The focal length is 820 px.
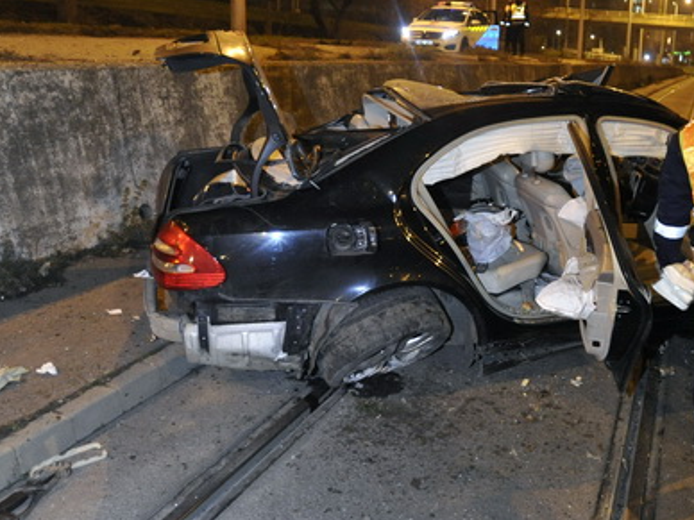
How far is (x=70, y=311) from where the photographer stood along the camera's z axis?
5.51 m

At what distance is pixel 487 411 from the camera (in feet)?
14.0

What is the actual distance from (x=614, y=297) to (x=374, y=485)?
1498 millimetres

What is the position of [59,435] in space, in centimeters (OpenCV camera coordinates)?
(-128, 79, 404)

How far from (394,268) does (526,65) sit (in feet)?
63.0

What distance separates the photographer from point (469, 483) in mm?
3627

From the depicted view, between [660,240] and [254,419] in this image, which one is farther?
[254,419]

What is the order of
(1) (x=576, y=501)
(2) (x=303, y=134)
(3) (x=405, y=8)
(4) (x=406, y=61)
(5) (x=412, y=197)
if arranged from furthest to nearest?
(3) (x=405, y=8), (4) (x=406, y=61), (2) (x=303, y=134), (5) (x=412, y=197), (1) (x=576, y=501)

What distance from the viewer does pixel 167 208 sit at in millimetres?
4809

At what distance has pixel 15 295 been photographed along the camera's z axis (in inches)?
228

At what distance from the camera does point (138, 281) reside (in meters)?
6.07

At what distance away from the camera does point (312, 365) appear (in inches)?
164

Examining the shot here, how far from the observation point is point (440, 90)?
5.10 metres

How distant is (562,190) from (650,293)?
35.6 inches

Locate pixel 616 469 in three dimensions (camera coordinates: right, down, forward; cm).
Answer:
(125, 97, 370)

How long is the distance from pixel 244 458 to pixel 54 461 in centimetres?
83

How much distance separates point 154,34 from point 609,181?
34.4 feet

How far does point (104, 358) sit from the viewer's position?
187 inches

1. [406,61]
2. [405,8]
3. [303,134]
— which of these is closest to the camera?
[303,134]

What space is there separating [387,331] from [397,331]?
0.05m

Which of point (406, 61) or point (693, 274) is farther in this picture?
point (406, 61)

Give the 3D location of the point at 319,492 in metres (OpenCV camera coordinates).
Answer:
(-0.10, 0.99, 3.62)

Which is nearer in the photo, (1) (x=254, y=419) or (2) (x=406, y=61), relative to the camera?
(1) (x=254, y=419)
